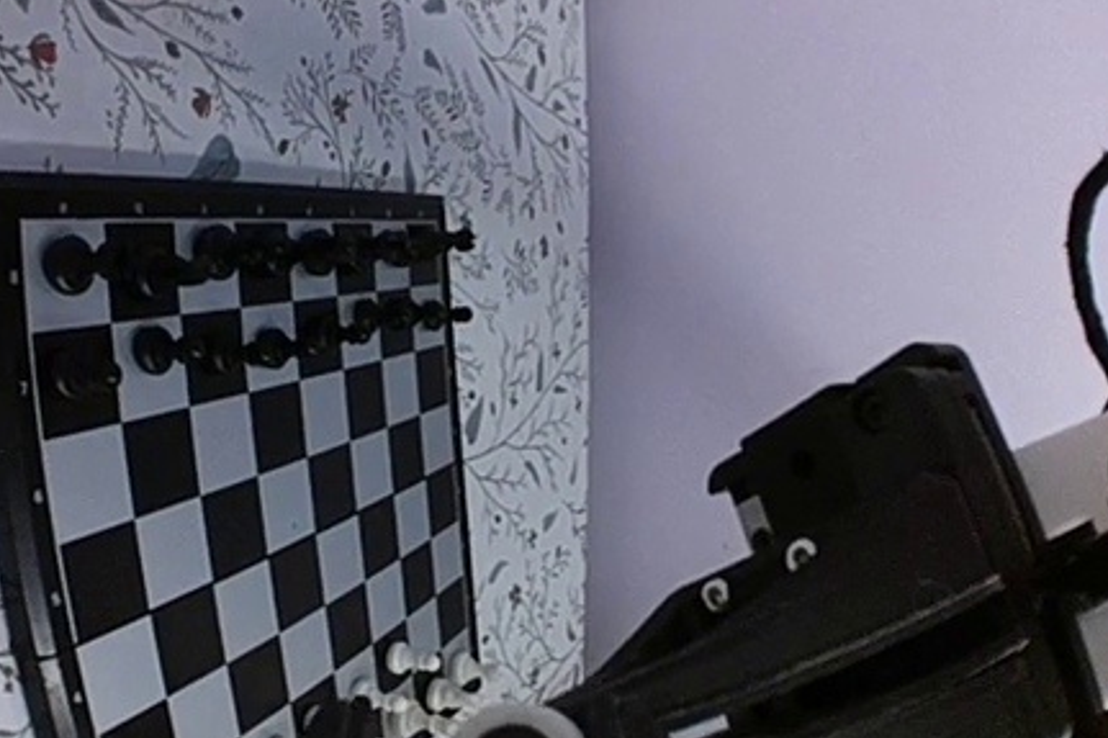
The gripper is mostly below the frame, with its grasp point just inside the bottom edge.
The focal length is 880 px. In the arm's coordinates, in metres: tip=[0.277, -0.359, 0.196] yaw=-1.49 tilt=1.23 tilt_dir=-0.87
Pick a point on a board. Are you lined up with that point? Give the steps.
Board: pixel (217, 541)
Spot straight below the gripper: (484, 734)
Gap right in the image ≈ 0.147 m, after correcting for the viewing angle (in raw pixels, the point is left of the landing spot)
Gap up in the image ≈ -0.009 m, after correcting for the viewing angle (in raw pixels, the point is above the landing spot)
Image right, in the arm's axes = (cos(yaw), sin(yaw)) = (cos(-1.49), sin(-1.49)) = (0.081, -0.997)
Image up, in the arm's axes = (-sin(yaw), cos(yaw)) = (0.997, 0.081)
Move = gap right · image right + gap up · image up = 0.147 · (0.081, -0.997) + (-0.009) · (0.997, 0.081) = (0.003, -0.147) m
New position = tip + move = (0.277, -0.359) + (0.003, -0.147) = (0.280, -0.506) m
Distance to move = √(0.003² + (-0.147)²) = 0.147 m
Lined up (within 0.02 m)? 0.147 ≥ 0.02, so no
